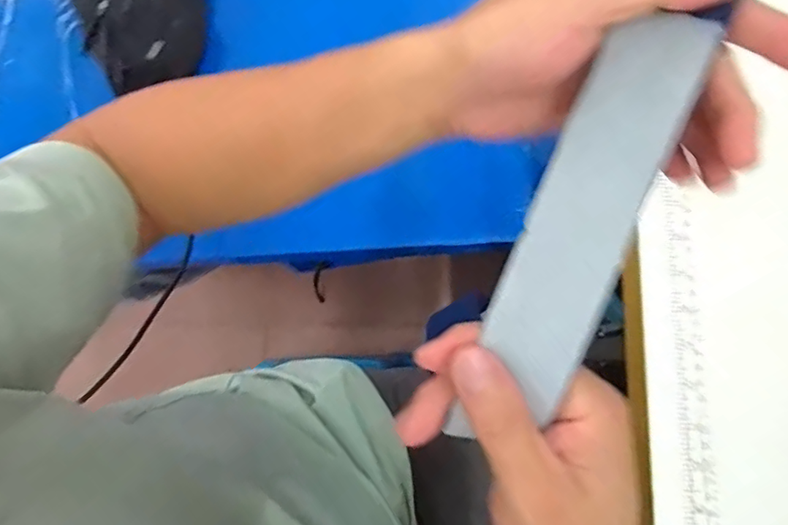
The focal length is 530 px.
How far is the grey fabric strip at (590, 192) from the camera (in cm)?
21.1
